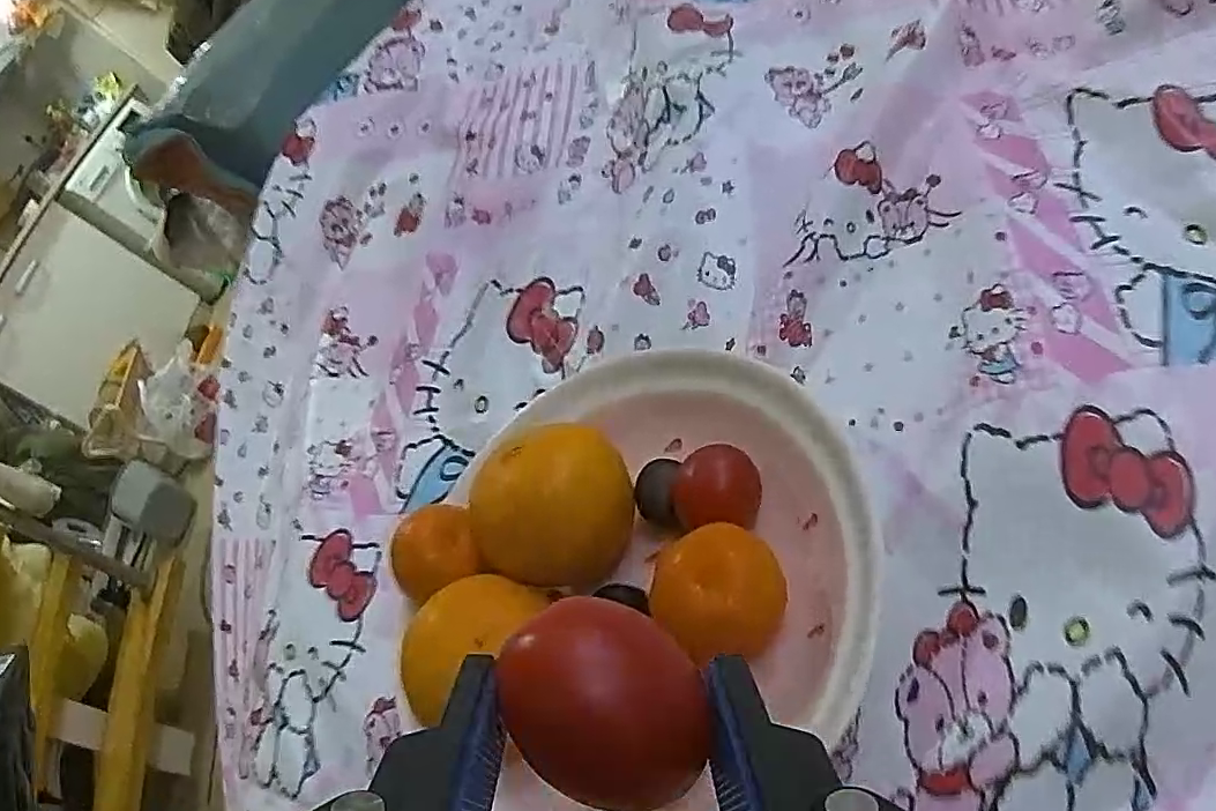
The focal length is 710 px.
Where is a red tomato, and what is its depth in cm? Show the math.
Position in the image: (604, 704)
Edges: (526, 624), (685, 791)
Size in pixels = √((685 - 526)² + (791 - 624)²) = 231 px
Real size ≈ 3.9 cm
Distance from the camera = focal length · real size / size in pixels = 710 · 3.9 / 231 = 12.0 cm
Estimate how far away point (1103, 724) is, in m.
0.141
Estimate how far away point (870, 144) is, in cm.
25.9
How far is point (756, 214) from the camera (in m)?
0.292
